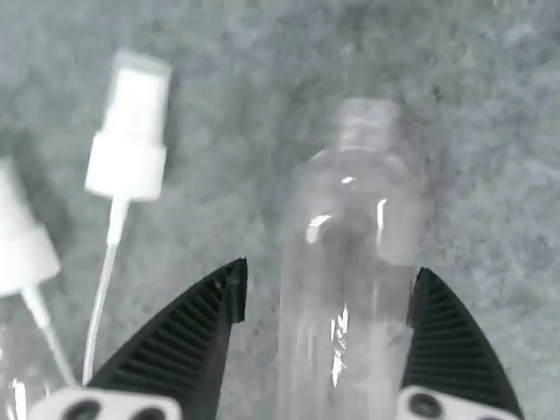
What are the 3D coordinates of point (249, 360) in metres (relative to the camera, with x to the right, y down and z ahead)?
(-0.015, 0.060, 0.159)

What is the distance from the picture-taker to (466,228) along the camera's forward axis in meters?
0.146

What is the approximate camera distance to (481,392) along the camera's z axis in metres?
0.080

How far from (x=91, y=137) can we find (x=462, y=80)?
129 mm

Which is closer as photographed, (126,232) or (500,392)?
(500,392)

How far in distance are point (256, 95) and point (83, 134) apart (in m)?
0.062

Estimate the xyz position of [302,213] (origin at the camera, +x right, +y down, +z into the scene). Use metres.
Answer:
(0.005, 0.001, 0.143)

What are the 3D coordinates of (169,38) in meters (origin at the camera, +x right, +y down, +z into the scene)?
(-0.039, -0.057, 0.131)

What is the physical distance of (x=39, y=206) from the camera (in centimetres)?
14.5

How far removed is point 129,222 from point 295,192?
0.062 m

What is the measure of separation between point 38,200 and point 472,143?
0.157m

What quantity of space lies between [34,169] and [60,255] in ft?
0.109

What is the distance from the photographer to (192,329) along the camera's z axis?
0.101 meters

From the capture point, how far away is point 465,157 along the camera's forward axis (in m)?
0.140

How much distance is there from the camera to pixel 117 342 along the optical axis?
0.157 metres

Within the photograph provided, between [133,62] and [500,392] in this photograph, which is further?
[133,62]

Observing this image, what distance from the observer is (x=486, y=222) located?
5.71 inches

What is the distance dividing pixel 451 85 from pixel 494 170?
34 millimetres

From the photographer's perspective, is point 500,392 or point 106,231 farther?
point 106,231

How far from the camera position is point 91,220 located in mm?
146

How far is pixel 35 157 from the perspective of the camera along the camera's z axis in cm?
14.1
